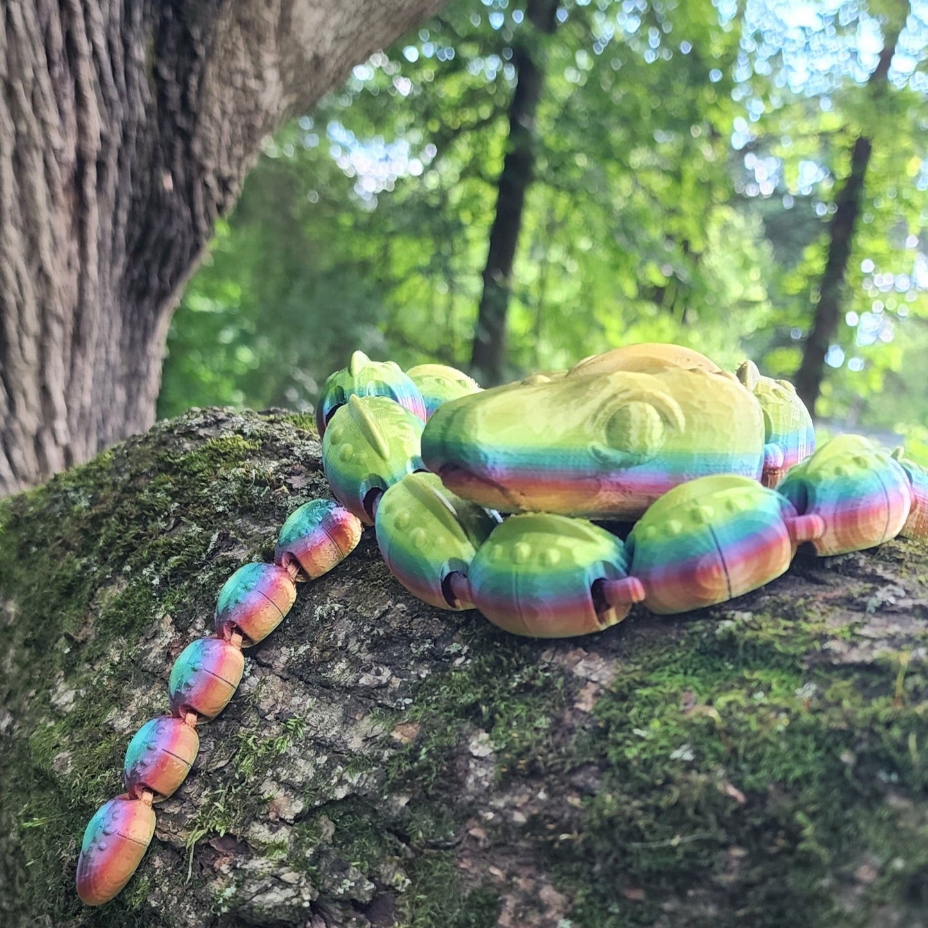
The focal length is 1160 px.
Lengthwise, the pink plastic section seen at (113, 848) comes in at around 24 mm.
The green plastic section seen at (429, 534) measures 24 mm across.
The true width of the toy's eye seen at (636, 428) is 11 mm.
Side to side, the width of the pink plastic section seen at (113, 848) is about 13 mm.
